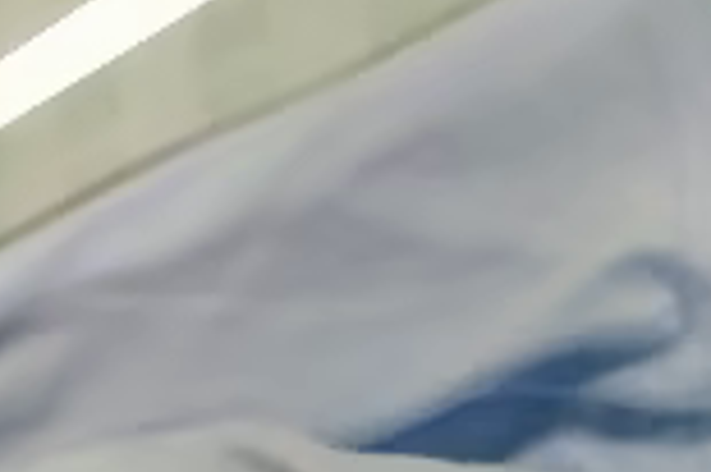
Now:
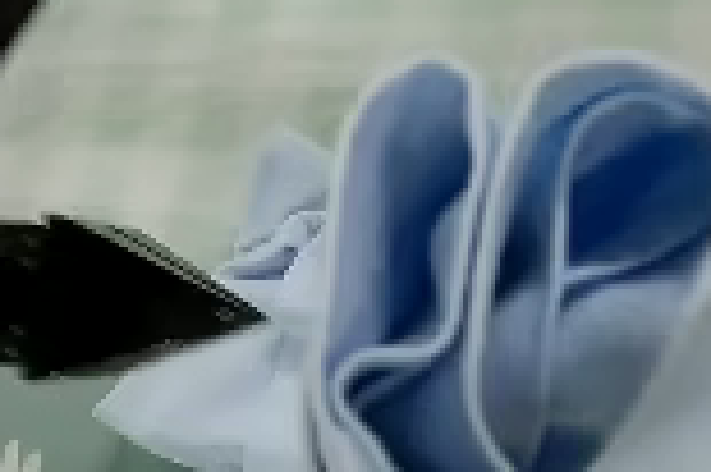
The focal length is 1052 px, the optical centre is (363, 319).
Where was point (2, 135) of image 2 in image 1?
out of view
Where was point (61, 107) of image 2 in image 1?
out of view
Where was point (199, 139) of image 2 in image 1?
out of view
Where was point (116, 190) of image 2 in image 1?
out of view
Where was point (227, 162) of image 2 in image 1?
out of view
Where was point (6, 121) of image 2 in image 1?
out of view
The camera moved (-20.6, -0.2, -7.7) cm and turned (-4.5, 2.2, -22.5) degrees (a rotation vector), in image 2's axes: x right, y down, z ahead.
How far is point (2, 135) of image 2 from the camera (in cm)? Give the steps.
Match in image 1: out of view, so can't triangulate
Depth ≈ 70.0 cm
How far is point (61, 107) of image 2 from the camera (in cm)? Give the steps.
Match in image 1: out of view, so can't triangulate
Depth ≈ 67.8 cm
